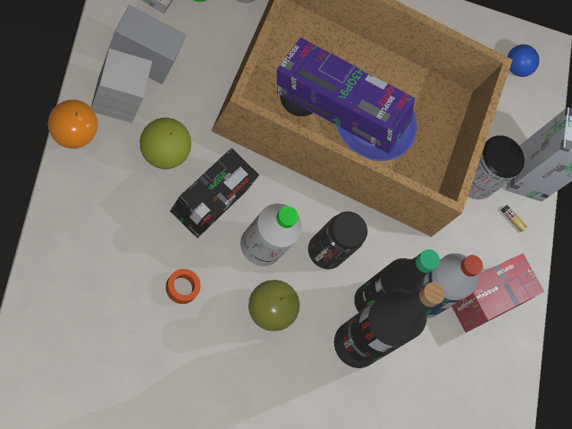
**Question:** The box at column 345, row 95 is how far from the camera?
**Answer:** 6.1 feet, roughly.

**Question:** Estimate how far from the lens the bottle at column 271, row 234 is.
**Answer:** I'd estimate 5.9 feet.

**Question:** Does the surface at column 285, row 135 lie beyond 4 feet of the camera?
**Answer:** Yes.

